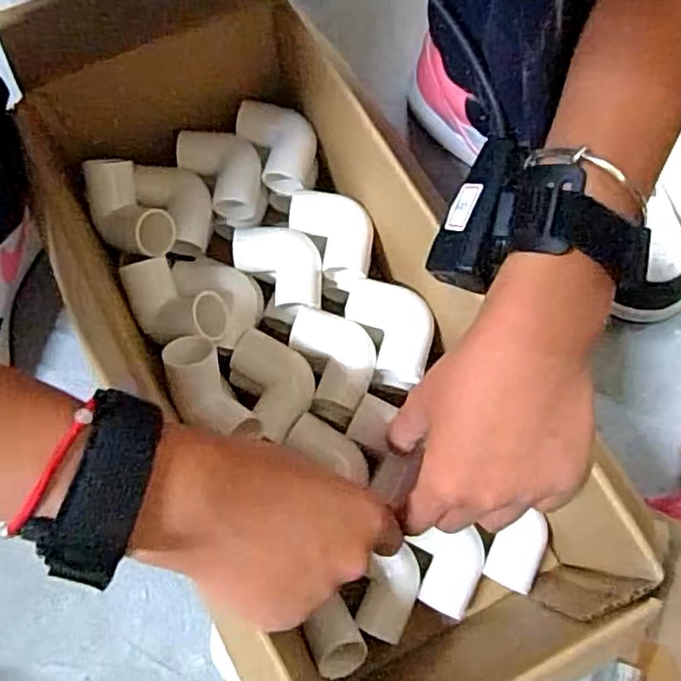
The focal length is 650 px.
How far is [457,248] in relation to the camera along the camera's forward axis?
1.003 ft

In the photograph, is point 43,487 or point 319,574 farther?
point 319,574

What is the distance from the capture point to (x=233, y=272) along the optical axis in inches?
16.10

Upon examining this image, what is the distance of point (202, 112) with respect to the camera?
43.1 centimetres

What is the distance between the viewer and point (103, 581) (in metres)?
0.216

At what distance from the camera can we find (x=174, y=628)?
0.411 metres

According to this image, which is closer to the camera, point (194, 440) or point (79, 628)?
point (194, 440)

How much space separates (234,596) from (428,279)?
0.213 m

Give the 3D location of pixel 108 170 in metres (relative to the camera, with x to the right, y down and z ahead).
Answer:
(-0.142, -0.104, 0.402)

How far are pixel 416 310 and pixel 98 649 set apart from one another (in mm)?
288

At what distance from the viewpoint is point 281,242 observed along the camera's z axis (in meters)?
0.416

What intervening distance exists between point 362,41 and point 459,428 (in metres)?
0.395

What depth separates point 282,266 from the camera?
0.416 metres

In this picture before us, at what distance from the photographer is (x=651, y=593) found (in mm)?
291

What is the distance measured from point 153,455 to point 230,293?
18.1 centimetres

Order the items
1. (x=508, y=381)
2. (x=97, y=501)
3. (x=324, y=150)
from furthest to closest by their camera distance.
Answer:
(x=324, y=150), (x=508, y=381), (x=97, y=501)

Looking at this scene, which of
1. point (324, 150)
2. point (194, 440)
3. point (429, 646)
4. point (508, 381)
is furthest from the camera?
point (324, 150)

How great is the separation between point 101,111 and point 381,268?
200 mm

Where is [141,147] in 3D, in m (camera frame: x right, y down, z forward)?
(-0.130, -0.126, 0.429)

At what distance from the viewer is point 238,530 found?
10.02 inches

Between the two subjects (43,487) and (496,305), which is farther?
(496,305)

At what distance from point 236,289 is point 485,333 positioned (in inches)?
7.09

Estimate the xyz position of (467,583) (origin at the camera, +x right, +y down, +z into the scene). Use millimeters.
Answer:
(75, 143, 386)
